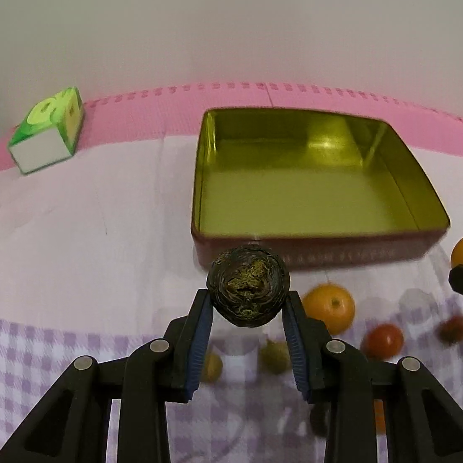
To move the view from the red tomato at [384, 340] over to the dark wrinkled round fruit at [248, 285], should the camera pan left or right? Left
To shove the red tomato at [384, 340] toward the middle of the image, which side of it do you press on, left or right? Right
